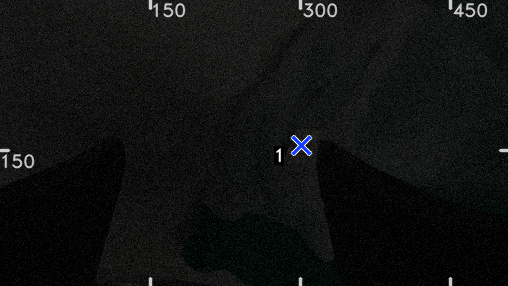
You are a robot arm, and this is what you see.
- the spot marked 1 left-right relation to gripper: Right.
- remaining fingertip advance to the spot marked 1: 2 in.
